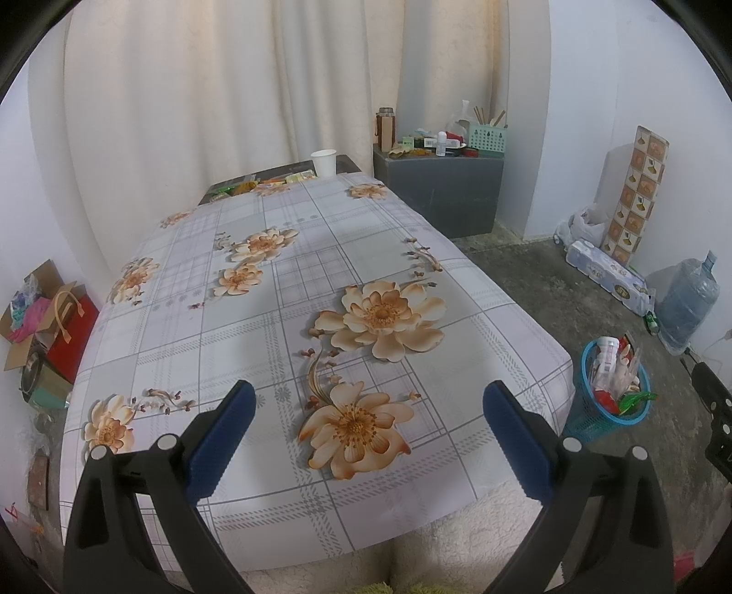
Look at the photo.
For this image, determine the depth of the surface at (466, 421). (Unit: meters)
0.201 m.
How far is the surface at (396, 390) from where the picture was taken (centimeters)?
22.6 cm.
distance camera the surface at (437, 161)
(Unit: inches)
37.9 in.
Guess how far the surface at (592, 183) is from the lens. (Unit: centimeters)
105.6 cm.
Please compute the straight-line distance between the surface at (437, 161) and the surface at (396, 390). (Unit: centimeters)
100.5 cm.
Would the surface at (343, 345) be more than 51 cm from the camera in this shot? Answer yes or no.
No.
